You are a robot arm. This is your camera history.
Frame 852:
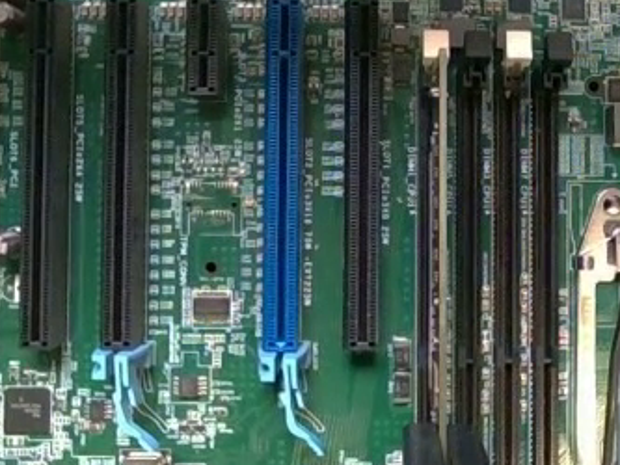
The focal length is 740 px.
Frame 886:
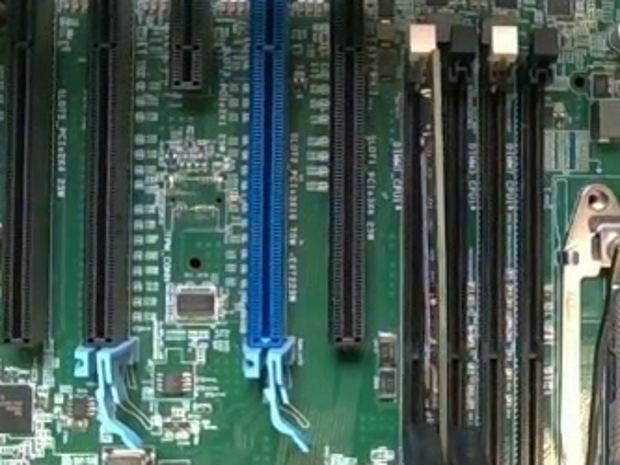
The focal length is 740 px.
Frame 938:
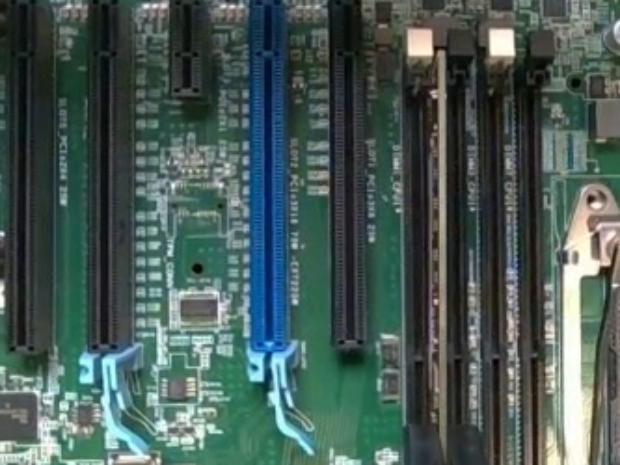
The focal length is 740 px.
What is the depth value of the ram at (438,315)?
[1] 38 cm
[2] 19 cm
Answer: [2]
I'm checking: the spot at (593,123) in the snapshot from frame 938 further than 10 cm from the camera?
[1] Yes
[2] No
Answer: [1]
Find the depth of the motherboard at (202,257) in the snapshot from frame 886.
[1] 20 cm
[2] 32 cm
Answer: [1]
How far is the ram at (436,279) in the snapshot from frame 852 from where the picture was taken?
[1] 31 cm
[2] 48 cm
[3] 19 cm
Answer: [3]
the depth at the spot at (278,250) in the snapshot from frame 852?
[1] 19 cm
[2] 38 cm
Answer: [1]
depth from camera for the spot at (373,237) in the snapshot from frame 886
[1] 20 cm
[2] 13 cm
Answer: [1]
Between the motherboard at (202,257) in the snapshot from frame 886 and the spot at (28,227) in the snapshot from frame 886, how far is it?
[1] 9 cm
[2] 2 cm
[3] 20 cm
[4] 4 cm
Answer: [4]
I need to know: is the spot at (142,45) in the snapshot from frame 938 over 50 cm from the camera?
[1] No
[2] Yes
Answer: [1]
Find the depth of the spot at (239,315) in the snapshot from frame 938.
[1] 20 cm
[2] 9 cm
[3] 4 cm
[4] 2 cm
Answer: [1]
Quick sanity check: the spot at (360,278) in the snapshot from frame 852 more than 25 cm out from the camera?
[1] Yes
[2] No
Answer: [2]
